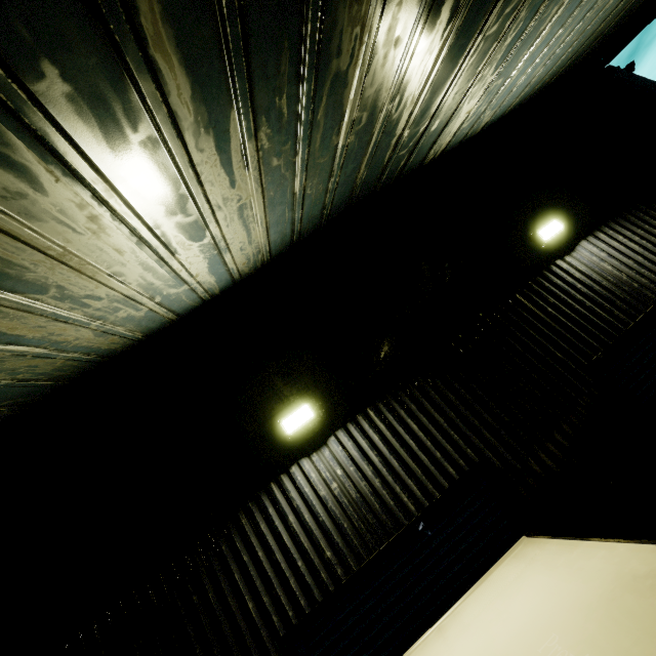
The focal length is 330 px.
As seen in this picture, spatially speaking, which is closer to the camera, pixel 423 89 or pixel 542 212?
pixel 423 89

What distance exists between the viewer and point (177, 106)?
1711 mm

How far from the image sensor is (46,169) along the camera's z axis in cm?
158

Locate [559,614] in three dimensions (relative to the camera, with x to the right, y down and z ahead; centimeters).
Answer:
(138, 171, 195)

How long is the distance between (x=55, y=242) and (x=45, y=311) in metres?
0.82

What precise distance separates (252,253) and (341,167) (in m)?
1.44

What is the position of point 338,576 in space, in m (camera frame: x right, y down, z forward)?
(0.12, 2.80, 3.70)

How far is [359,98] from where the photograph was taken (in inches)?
103

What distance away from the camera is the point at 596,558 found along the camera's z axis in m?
2.17

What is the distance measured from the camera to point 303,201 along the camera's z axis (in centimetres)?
364

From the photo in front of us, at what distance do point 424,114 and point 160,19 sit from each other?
3076 mm

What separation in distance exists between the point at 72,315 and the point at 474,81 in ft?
15.4

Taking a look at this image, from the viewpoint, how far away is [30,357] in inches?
116

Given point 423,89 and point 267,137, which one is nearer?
point 267,137

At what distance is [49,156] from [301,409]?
3.59 m

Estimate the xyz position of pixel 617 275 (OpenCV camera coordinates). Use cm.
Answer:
(445, -81, 504)

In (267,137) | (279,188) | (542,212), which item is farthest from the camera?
(542,212)

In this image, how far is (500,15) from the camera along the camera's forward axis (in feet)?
9.35

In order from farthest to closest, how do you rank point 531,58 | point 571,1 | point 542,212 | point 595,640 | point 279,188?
point 542,212, point 531,58, point 571,1, point 279,188, point 595,640

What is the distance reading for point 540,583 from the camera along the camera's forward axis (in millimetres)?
2443

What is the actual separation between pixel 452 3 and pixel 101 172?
103 inches

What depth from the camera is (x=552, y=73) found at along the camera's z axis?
5184 millimetres

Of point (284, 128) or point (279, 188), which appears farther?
point (279, 188)
